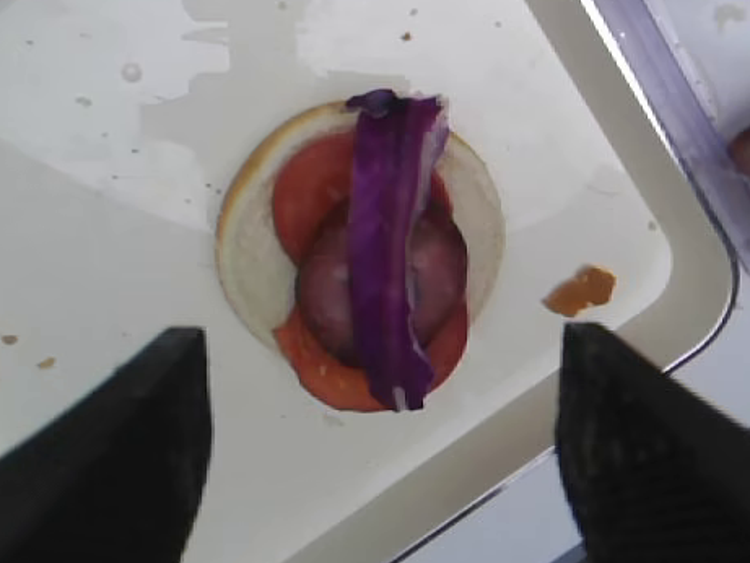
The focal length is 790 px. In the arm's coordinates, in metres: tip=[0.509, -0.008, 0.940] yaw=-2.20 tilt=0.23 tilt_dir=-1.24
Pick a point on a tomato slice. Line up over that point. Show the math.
Tomato slice: pixel (311, 186)
Where the gripper would land: (328, 224)
Error right in the picture: about -0.003 m
Error up in the picture: about 0.010 m
Picture right, in the arm's axes = (cos(yaw), sin(yaw)) = (cos(-2.20), sin(-2.20)) = (-0.589, -0.808)
Picture up, in the arm's axes = (-sin(yaw), cos(yaw)) = (0.808, -0.589)
Move = error right * picture right + error up * picture up = -0.003 * (-0.589, -0.808) + 0.010 * (0.808, -0.589) = (0.010, -0.003) m
Goal = tip + move = (0.509, -0.008) + (0.010, -0.003) = (0.519, -0.011) m
Distance to move = sqrt(0.010^2 + (-0.003)^2) = 0.010 m
Lined up before the move (within 0.02 m)? 0.010 < 0.02, so yes
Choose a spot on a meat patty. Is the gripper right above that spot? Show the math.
Meat patty: pixel (438, 259)
Where the gripper would land: (328, 224)
Error right in the picture: about 0.032 m
Error up in the picture: about -0.010 m
Picture right, in the arm's axes = (cos(yaw), sin(yaw)) = (cos(-2.20), sin(-2.20)) = (-0.589, -0.808)
Picture up, in the arm's axes = (-sin(yaw), cos(yaw)) = (0.808, -0.589)
Move = error right * picture right + error up * picture up = 0.032 * (-0.589, -0.808) + (-0.010) * (0.808, -0.589) = (-0.027, -0.020) m
Goal = tip + move = (0.509, -0.008) + (-0.027, -0.020) = (0.482, -0.028) m
Distance to move = sqrt((-0.027)^2 + (-0.020)^2) = 0.034 m
Lined up (within 0.02 m)? 0.034 >= 0.02, so no
